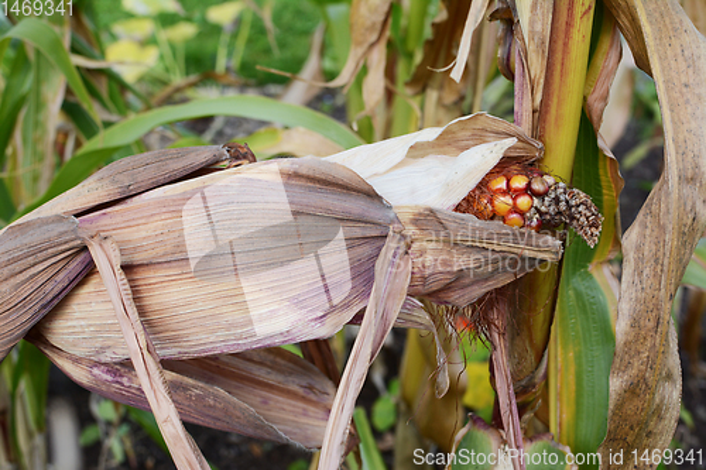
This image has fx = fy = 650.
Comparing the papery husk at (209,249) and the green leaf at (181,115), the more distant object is the green leaf.
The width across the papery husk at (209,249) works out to 6.6 cm.
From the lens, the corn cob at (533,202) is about 25.4 cm away.
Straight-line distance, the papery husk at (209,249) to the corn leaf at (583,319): 18.4 cm.
